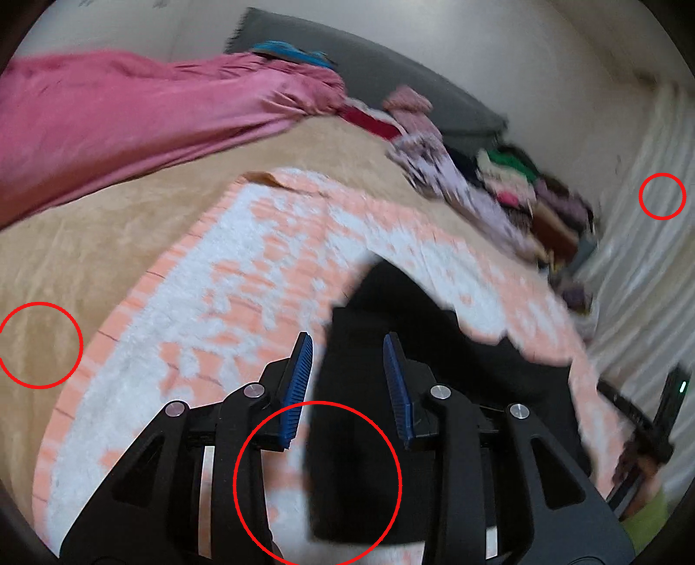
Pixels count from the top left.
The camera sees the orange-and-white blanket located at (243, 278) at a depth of 25 cm.
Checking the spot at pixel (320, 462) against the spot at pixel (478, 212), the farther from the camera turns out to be the spot at pixel (478, 212).
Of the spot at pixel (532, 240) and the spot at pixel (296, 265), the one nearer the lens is the spot at pixel (296, 265).
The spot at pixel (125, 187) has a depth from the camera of 27 cm.
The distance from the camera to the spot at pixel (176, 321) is 18 cm.
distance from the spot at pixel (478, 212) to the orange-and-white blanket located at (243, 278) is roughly 83 cm
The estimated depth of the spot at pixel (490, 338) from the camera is 36 cm.
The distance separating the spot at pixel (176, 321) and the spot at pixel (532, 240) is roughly 190 cm.
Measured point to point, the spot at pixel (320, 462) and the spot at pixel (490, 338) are 31 cm apart.
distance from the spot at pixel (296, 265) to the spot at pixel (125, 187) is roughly 29 cm
